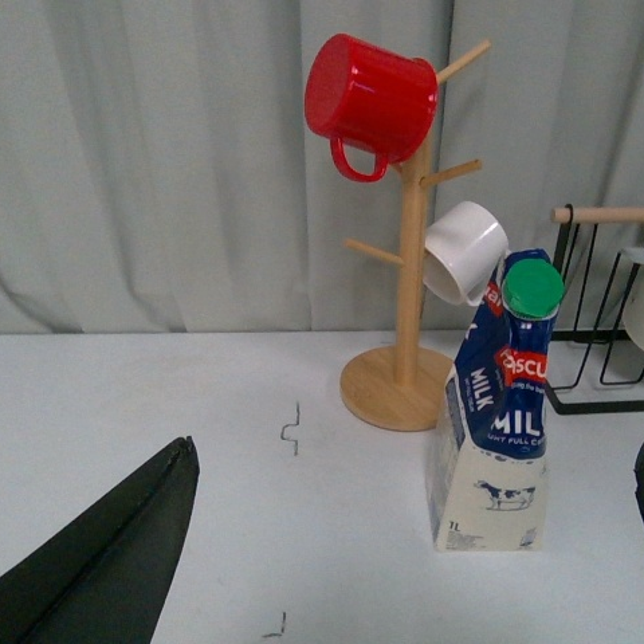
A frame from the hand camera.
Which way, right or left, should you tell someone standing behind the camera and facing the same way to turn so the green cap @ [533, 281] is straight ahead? right
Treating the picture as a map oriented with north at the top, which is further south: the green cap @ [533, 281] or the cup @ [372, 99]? the green cap
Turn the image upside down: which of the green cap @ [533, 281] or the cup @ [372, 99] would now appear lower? the cup
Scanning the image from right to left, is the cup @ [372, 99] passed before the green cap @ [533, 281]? no
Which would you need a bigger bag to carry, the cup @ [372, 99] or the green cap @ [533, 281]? the cup
